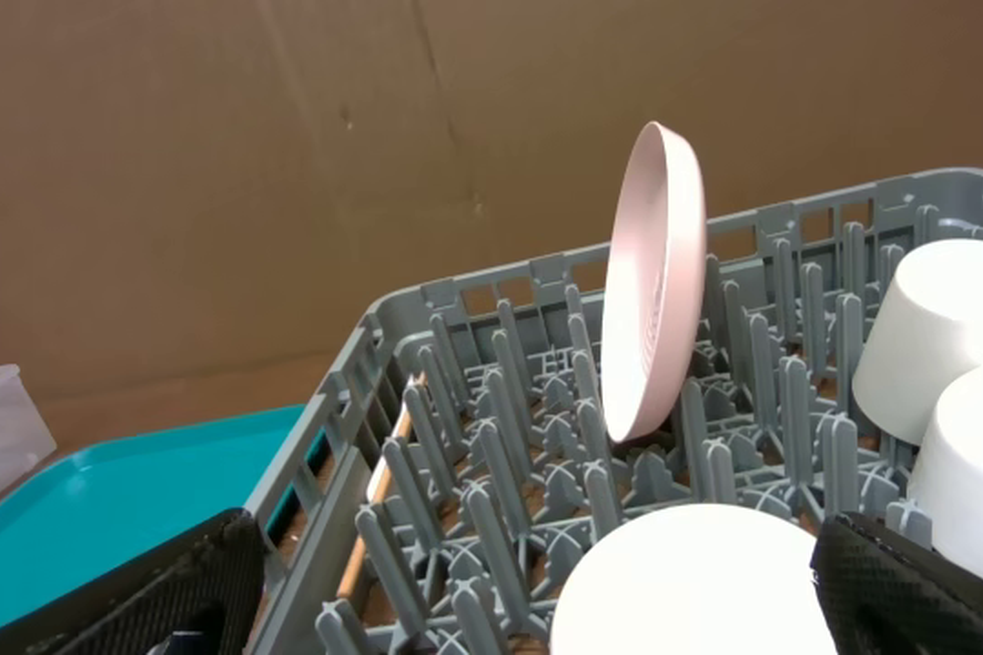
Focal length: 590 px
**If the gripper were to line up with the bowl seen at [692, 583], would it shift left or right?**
The bowl seen at [692, 583]? right.

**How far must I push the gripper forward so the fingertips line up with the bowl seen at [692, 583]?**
0.066 meters more.

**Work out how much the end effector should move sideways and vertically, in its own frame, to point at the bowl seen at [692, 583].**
It's 0.049 meters right and 0.082 meters down.

